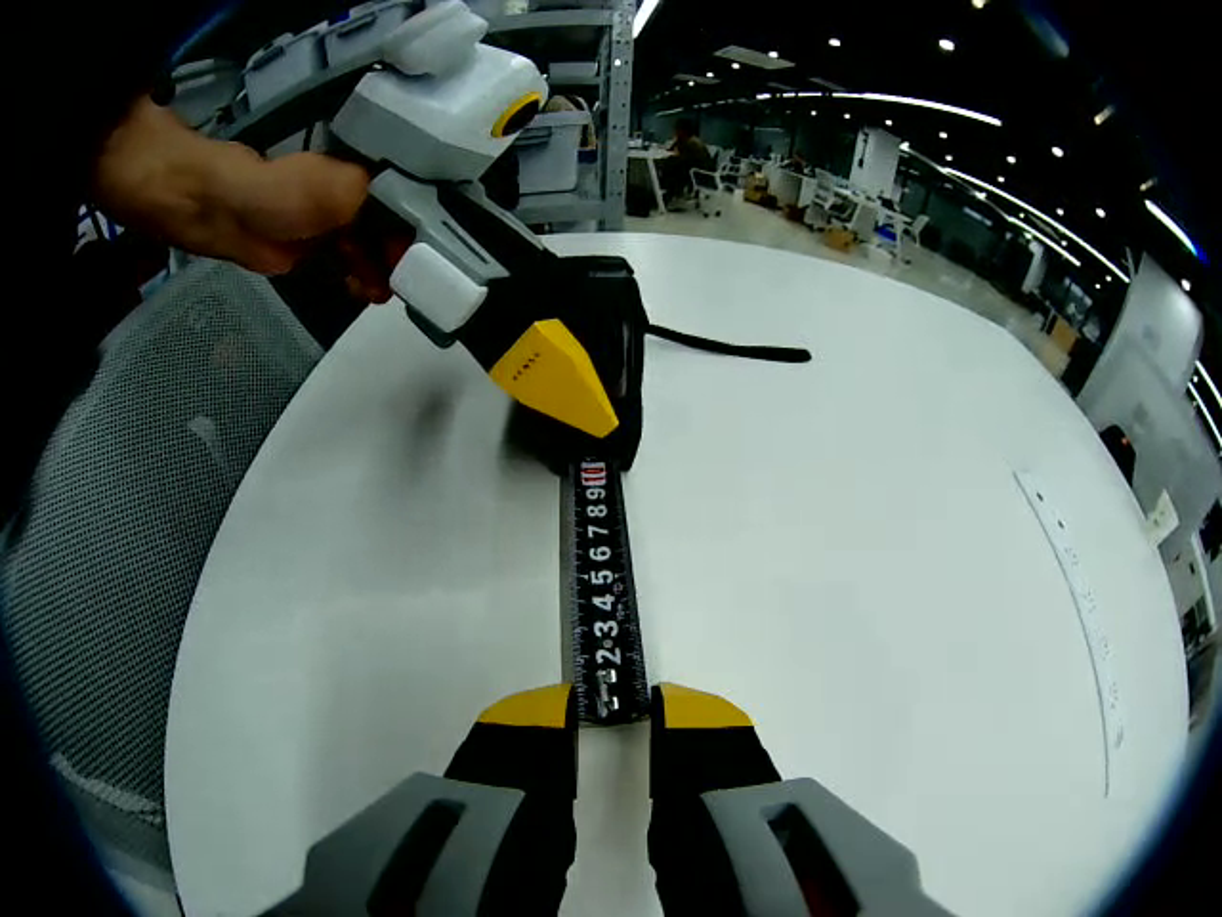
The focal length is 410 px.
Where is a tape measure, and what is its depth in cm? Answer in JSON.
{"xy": [604, 625], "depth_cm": 12.5}
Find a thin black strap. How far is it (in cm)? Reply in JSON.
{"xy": [778, 354], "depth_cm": 27.0}
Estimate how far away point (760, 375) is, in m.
0.257
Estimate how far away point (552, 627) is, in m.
0.145
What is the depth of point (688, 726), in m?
0.080
